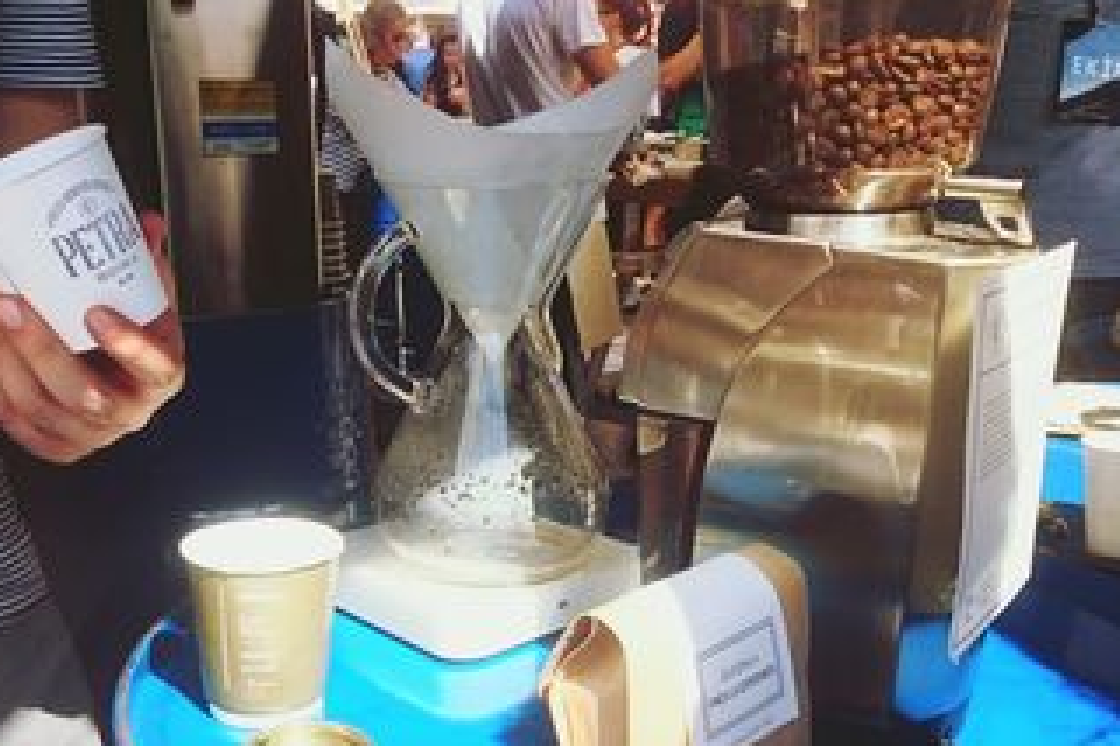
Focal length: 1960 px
How far would I have to move to get from the white disposable cup at (61, 232) to the clear glass container at (852, 78) in a straight line?
Answer:
The distance is about 0.371 meters.
Depth-wise, how much farther is point (435, 411) than point (733, 425)?
Answer:
By about 0.157 meters.
Please report the distance between the lens and the clear glass container at (852, 78).
Answer:
The clear glass container at (852, 78) sits about 0.918 meters away.
Say the depth of the white disposable cup at (61, 232).
Answer:
It's about 0.836 meters away.
